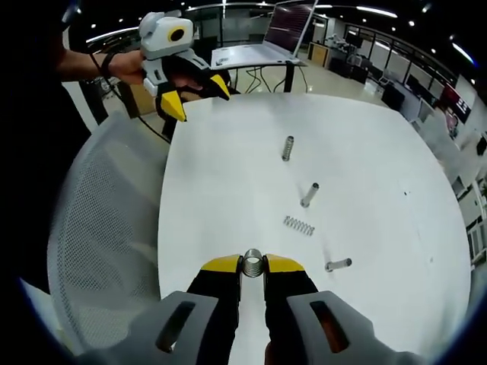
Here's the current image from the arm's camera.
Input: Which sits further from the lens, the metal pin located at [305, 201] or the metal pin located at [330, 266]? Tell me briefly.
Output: It would be the metal pin located at [305, 201].
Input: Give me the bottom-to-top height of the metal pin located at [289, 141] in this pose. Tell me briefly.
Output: I'd say 55mm.
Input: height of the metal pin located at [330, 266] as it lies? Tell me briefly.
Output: Its top is 57mm up.
